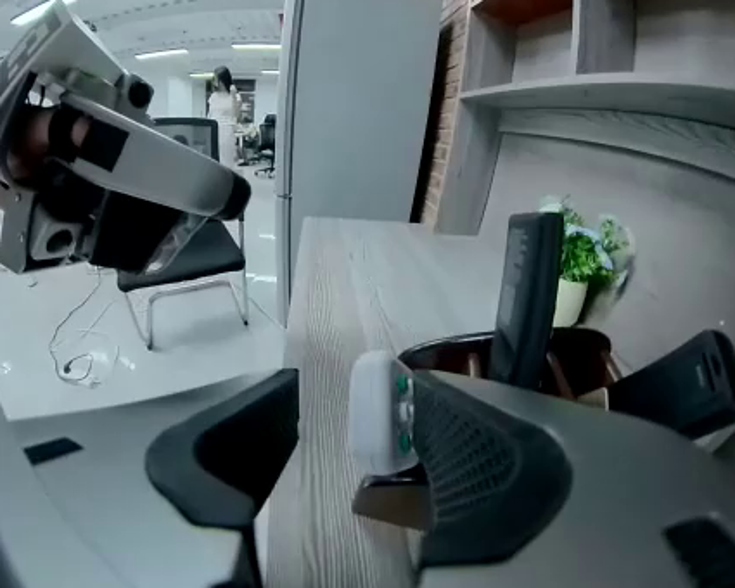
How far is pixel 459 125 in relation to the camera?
49.1 centimetres

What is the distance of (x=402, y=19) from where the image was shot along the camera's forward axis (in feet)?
1.955

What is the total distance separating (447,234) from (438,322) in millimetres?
365

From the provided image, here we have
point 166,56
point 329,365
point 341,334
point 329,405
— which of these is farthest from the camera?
point 166,56

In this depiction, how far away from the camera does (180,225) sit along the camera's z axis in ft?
0.410

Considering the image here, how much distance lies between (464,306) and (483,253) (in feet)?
0.792

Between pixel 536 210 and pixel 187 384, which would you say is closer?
pixel 536 210

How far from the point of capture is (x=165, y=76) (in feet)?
9.950

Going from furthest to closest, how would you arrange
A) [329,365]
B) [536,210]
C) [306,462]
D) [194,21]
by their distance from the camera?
[194,21] → [536,210] → [329,365] → [306,462]

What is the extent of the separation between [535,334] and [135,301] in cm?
174.7

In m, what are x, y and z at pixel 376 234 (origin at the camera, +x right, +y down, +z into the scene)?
(0.021, -0.135, 0.587)

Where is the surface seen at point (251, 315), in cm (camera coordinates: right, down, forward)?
(-61.2, 12.8, 133.4)

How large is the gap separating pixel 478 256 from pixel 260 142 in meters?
4.899

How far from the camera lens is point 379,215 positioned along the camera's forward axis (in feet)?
3.296

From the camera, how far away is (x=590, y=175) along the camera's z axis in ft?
1.075

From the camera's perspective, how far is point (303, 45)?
609mm

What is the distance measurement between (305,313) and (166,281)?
0.795m

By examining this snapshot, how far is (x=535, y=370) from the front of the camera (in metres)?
0.120

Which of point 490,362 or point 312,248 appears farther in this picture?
point 312,248

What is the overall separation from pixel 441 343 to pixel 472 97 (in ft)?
1.689

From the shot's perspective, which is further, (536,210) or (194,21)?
(194,21)

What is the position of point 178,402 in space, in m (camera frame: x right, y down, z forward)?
(-0.051, 0.032, 0.062)

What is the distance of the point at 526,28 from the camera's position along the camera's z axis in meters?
0.349
